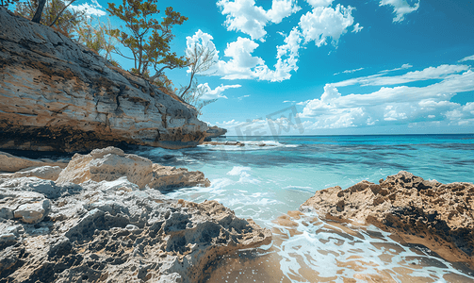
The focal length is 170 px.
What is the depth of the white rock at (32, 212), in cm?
163.3
